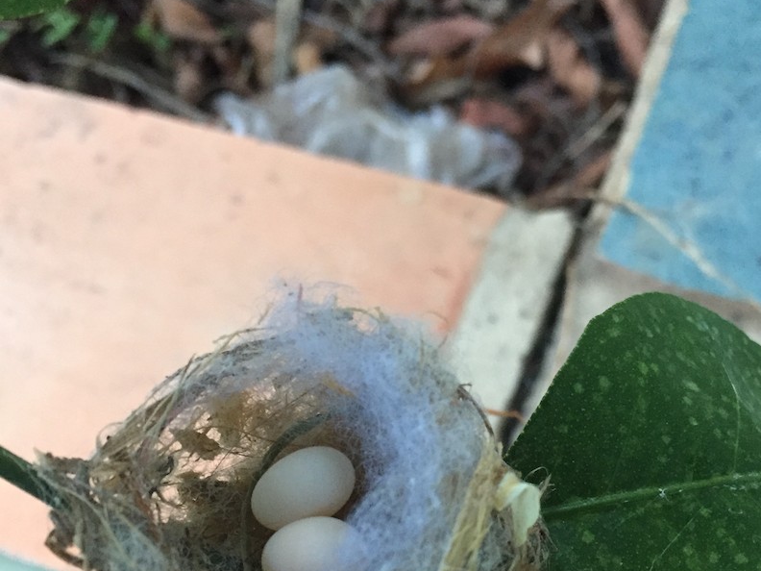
Whats the length of the white egg seen at <304, 486>
Measure in centimeters.
Answer:
1.4 cm.
The white egg seen at <304, 486>: how wide in centimeters?
Answer:
0.9 cm.
